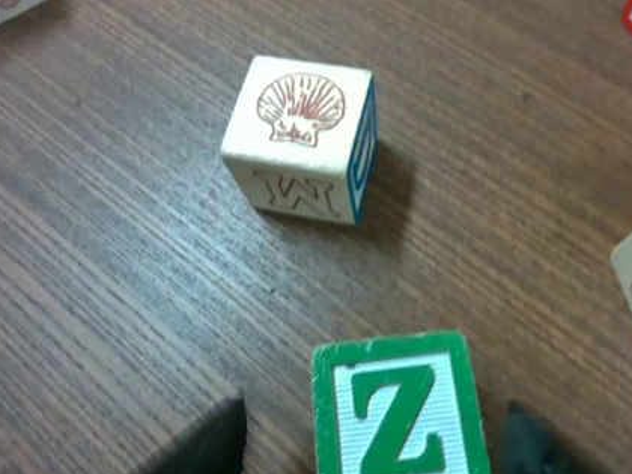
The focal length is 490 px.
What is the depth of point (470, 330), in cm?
12.5
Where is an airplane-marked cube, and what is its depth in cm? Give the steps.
Position in the image: (401, 446)
Edge pixels: (316, 431), (479, 414)
Size in the image = √((479 − 316)² + (431 − 414)²) = 164 px
Physical size ≈ 3.0 cm
Distance from the camera = focal length × physical size ÷ size in the image = 490 × 3.0 ÷ 164 = 9.0 cm
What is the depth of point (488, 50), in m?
0.157
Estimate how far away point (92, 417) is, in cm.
12.1
